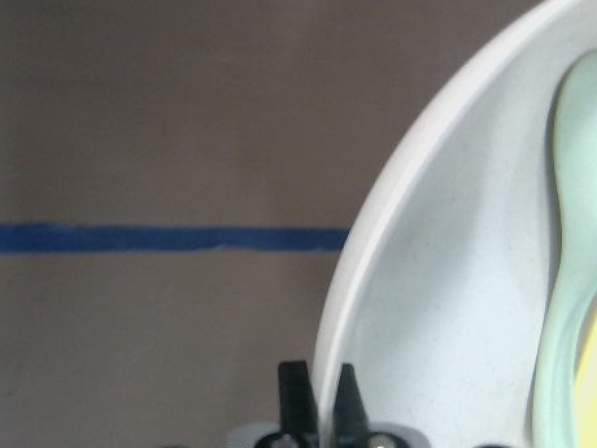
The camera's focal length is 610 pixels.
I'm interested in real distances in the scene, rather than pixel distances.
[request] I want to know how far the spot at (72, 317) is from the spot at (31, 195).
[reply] 47 millimetres.
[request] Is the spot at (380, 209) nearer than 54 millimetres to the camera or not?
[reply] No.
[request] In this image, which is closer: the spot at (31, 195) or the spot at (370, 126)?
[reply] The spot at (31, 195).
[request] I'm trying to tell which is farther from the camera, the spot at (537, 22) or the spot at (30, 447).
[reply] The spot at (30, 447).
